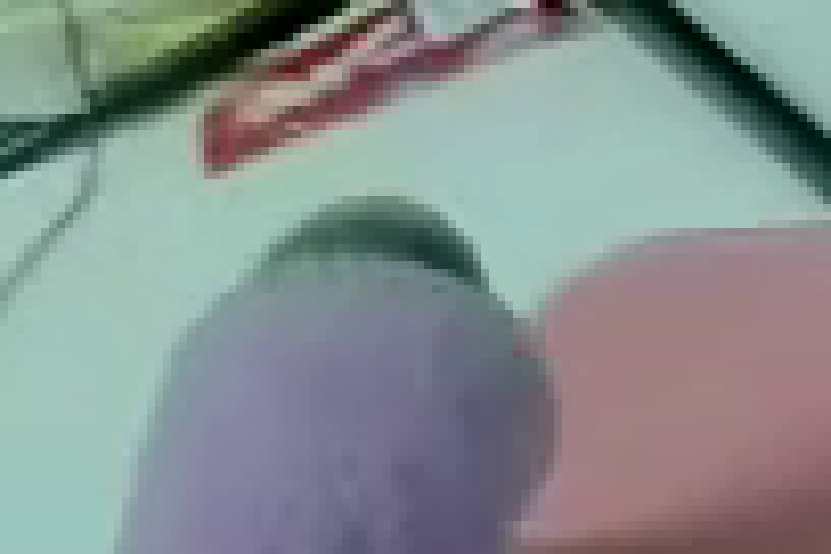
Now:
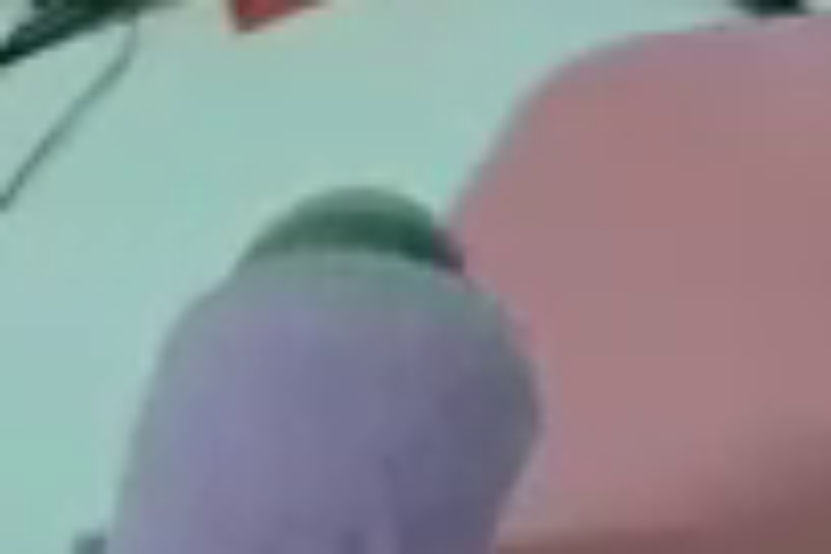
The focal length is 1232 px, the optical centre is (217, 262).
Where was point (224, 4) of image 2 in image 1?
[195, 134]
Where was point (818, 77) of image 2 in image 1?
out of view
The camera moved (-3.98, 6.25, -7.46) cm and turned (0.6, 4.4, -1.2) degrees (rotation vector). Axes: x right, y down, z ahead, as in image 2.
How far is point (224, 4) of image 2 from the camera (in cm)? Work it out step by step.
Match in image 1: (195, 134)
Lens distortion: small
With the camera's turn undone = (195, 134) rotated by (-0.6, -4.4, 1.2) degrees = (103, 145)
Disparity in y = 145 - 4 = 141 px
Pixels from centre = 145 - 262 = -117 px
Depth = (focal length × move down - pixels from centre × move ahead) / disparity = (1232 × 6.25 - (-117) × (-7.46)) / 141 = (7700 - 872.82) / 141 = 6827.18 / 141 = 48.4 cm
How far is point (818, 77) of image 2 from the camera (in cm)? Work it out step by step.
Match in image 1: out of view, so can't triangulate
Depth ≈ 30.0 cm
